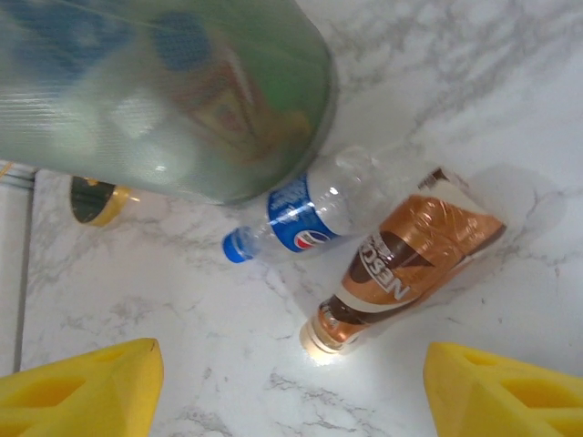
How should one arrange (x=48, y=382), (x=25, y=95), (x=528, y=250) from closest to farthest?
(x=48, y=382) → (x=25, y=95) → (x=528, y=250)

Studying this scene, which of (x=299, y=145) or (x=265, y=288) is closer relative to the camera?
(x=299, y=145)

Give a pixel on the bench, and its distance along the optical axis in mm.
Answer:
[475,82], 266 mm

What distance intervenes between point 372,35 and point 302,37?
7.8 centimetres

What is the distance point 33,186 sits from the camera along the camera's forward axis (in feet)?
2.562

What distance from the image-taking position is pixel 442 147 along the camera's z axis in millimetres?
271

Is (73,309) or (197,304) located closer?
(197,304)

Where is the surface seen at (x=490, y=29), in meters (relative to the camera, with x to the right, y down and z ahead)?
(0.150, -0.144, 0.267)

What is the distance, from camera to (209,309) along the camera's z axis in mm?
380

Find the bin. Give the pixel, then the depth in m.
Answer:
(164,91), 0.205 m

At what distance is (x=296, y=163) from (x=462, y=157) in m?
0.137

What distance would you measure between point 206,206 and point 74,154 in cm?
20.0

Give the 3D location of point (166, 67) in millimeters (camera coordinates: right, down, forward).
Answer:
(-69, -85, 198)

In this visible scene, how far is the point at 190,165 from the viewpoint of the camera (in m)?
0.267

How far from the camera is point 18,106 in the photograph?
17.0 cm

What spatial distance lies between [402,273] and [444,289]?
0.188 feet

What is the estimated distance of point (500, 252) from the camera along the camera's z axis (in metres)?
0.237

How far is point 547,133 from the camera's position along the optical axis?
0.768ft

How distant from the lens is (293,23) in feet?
0.907
